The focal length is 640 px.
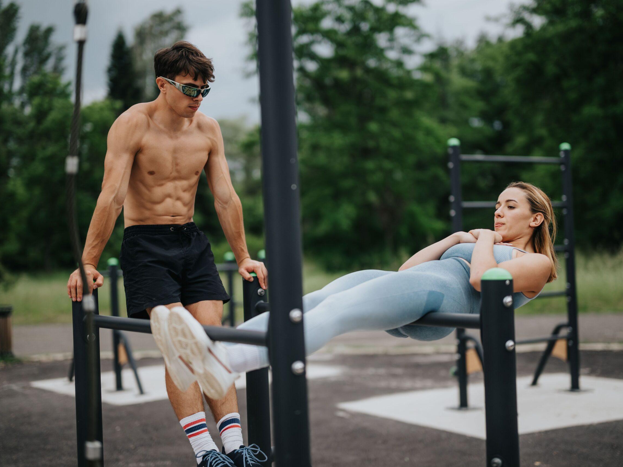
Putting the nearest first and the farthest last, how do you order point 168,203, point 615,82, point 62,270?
point 168,203 < point 615,82 < point 62,270

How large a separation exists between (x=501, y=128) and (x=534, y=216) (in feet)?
90.0

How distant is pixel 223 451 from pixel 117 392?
12.6ft

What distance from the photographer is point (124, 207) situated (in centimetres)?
264

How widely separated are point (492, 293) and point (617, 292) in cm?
1019

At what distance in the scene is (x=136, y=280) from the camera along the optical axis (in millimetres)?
2437

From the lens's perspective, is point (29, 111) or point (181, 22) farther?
point (181, 22)

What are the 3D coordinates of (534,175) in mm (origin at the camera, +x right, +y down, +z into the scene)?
(7451, -1937, 21328)

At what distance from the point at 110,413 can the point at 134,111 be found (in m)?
3.46

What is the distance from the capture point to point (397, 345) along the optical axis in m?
8.36

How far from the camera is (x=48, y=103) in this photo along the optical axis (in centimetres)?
2393

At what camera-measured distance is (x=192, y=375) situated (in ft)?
5.62

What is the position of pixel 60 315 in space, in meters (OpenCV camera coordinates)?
(-4.58, 1.50, 11.66)

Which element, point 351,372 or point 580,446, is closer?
point 580,446

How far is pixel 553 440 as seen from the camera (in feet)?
13.3

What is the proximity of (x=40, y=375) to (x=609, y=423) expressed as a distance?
5.54 m

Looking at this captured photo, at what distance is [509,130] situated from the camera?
27.5 meters

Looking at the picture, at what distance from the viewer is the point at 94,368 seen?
1.58 meters

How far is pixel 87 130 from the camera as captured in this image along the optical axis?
2422 centimetres

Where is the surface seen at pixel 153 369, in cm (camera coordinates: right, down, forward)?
(-175, 151, 708)

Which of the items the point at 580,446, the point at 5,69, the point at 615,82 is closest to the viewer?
the point at 580,446

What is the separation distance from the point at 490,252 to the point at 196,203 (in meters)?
26.7

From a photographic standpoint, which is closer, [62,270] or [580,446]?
[580,446]
